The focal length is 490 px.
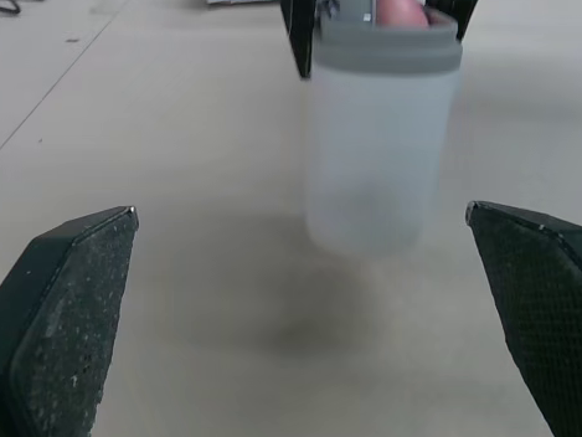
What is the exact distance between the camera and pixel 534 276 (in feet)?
0.262

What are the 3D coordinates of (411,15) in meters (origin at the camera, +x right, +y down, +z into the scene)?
(0.033, -0.056, 0.133)

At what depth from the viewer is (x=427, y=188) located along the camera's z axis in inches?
6.07

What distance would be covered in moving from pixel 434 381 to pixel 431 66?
4.16 inches

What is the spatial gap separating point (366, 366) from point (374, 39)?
0.110 metres

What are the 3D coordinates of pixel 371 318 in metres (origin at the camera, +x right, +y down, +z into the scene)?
(0.030, 0.037, 0.187)

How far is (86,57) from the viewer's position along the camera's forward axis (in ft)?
1.057

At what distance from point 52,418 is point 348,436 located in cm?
11.7

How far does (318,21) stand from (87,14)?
302 millimetres

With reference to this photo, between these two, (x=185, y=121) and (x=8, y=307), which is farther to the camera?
(x=185, y=121)

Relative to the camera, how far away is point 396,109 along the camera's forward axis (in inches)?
5.24

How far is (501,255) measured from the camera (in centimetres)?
9.0

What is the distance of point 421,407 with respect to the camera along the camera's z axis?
16.5 centimetres

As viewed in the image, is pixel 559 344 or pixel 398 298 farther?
pixel 398 298

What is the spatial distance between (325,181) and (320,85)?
0.101 feet

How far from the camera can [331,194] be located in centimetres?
15.3

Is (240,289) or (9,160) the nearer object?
(240,289)

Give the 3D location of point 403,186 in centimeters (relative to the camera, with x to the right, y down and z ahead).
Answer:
(3.4, -1.0, 14.8)

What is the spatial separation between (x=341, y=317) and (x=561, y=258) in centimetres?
12.0

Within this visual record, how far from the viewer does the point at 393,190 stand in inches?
5.81

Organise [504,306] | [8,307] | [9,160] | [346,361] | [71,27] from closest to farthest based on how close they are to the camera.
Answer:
[8,307], [504,306], [346,361], [9,160], [71,27]

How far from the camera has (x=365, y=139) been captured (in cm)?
13.9

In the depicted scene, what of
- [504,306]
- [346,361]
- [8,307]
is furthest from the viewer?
[346,361]
